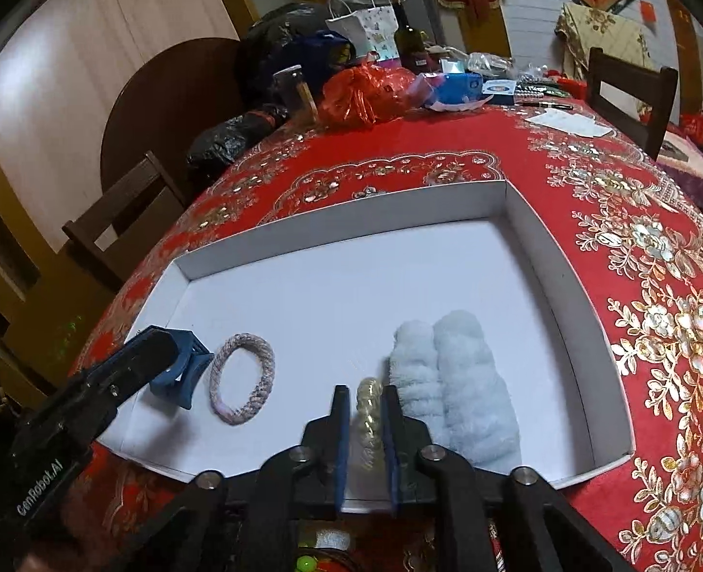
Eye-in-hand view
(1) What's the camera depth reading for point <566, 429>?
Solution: 10.2 centimetres
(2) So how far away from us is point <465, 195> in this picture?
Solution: 21.9 centimetres
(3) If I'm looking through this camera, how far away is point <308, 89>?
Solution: 61.9 centimetres
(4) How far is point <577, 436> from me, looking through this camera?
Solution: 9.8 centimetres
